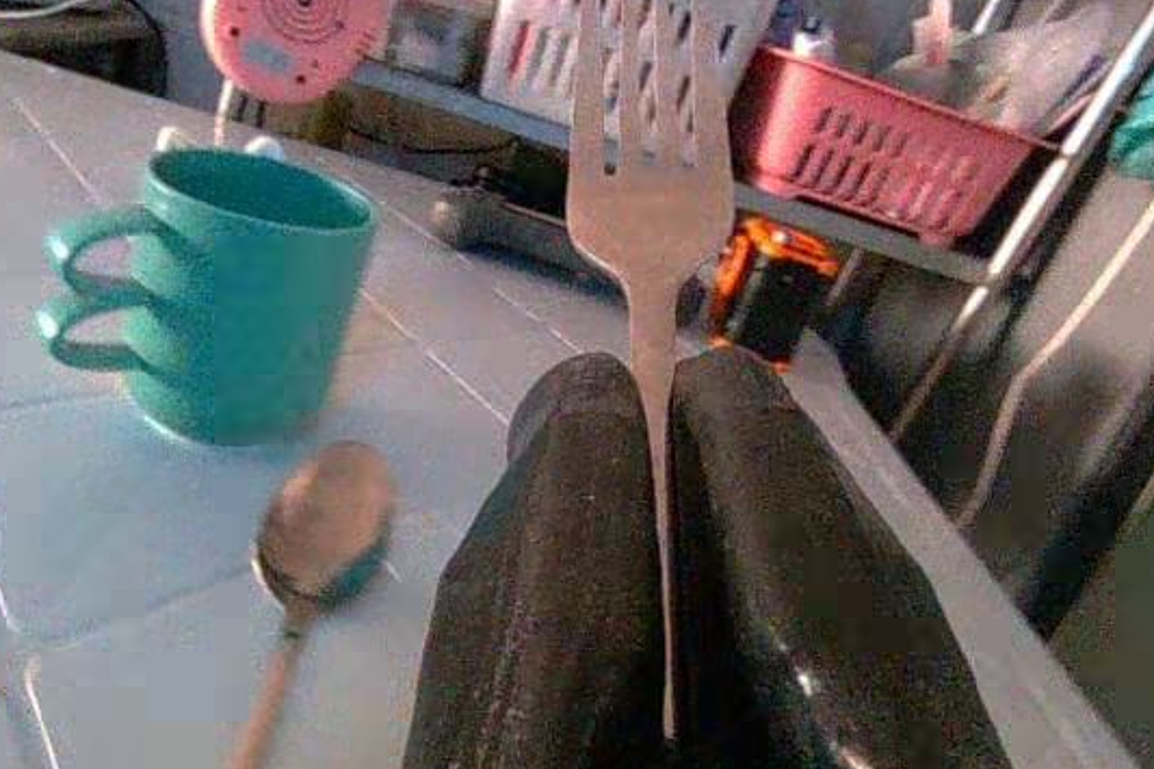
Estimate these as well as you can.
Query: A curtain drawn across the picture starting from the left side would cover which first, the fork located at 650,219 or the mug located at 250,243?
Result: the mug
Query: From the viewpoint of someone looking back toward the camera, is the spoon located at 323,540 on their left or right?
Result: right
Query: In pixel coordinates with the origin at the top-left and y increasing downward, which has the larger y value: the mug located at 250,243 or the spoon located at 323,540?
Result: the spoon
Query: If each object's y is its pixel distance from the top edge of the image, which is nearer zero, the spoon located at 323,540 or the fork located at 650,219?
Result: the fork
Query: To move the view from the fork located at 650,219 over to the mug located at 250,243, should the frame pan right or left?
Result: left
